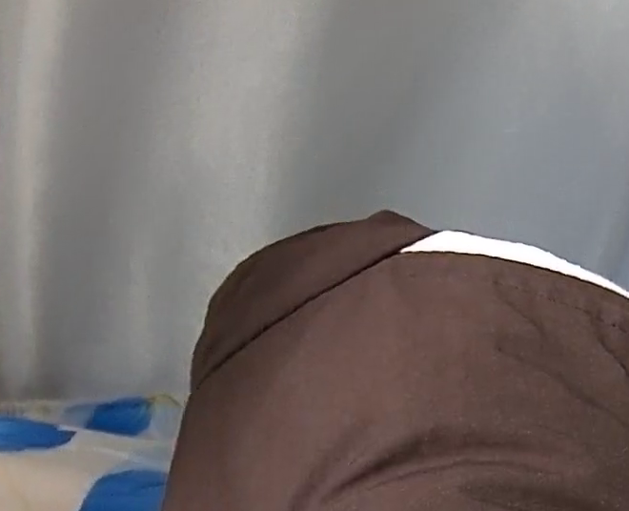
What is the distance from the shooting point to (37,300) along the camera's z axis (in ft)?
1.291

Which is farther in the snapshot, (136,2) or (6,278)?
(6,278)

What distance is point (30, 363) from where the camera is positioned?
406mm

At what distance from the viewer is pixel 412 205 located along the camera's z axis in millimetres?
385

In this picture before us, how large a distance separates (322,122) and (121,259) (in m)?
0.133

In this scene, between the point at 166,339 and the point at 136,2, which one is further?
the point at 166,339

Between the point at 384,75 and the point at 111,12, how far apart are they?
0.142 m

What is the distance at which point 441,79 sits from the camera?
0.352 meters

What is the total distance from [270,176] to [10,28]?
16.4 centimetres

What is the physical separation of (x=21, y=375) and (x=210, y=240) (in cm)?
14.7

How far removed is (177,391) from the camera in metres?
0.425

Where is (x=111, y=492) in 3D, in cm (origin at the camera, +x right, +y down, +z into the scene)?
(-8.0, 8.4, 25.1)

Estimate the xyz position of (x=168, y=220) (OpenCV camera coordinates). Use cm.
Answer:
(-8.0, -2.1, 38.1)

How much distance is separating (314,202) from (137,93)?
4.43 inches

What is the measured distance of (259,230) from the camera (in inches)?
15.26

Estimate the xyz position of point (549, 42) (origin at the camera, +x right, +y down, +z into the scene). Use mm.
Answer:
(114, -114, 340)

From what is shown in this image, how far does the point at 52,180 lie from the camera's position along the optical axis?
1.197ft

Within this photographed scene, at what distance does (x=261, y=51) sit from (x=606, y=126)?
0.614ft

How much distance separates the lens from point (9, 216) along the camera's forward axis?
0.371 meters

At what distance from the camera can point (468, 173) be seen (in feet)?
1.234
